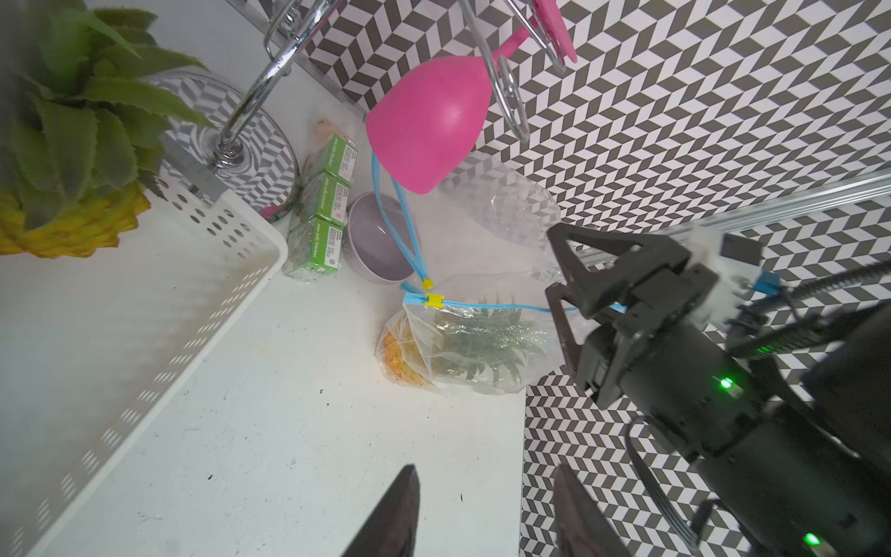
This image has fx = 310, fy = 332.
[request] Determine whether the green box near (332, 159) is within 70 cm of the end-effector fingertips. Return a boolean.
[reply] true
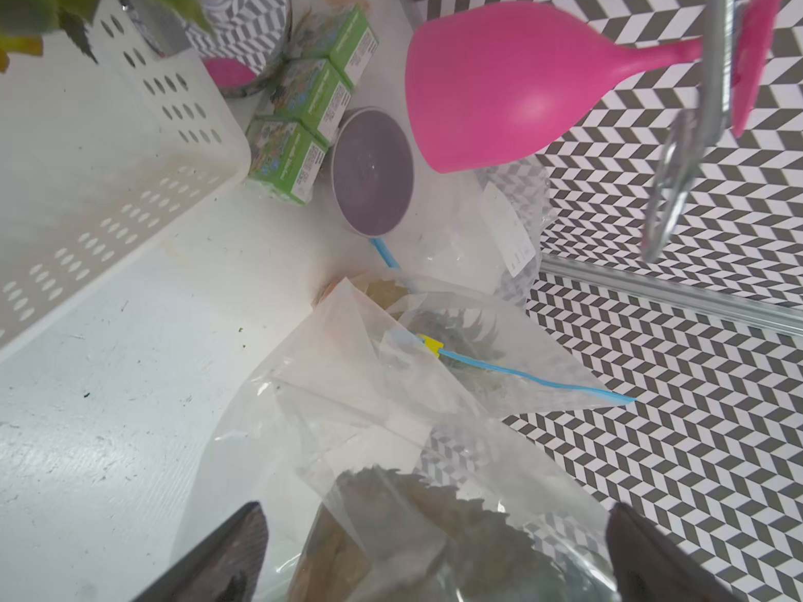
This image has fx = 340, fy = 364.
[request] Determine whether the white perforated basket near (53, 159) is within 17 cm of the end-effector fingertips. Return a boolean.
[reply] false
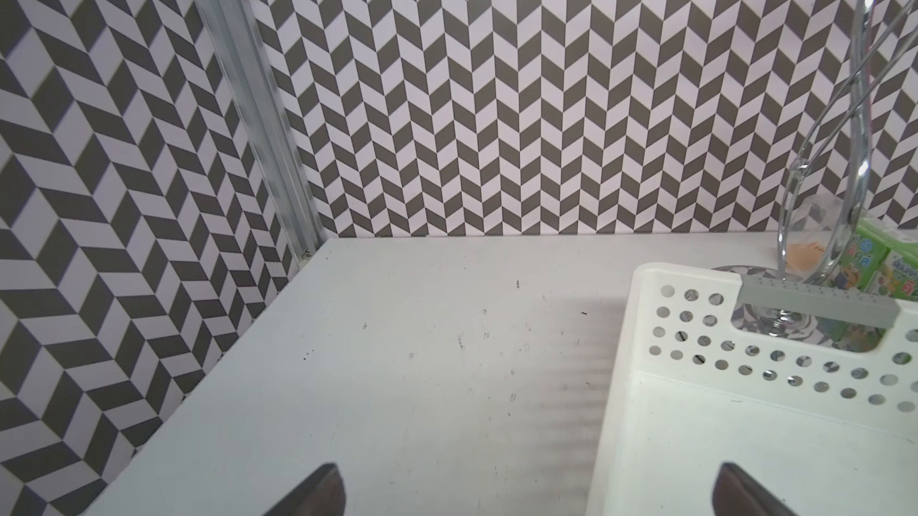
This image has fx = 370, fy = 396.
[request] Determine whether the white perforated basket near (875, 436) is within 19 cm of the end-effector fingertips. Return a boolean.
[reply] false
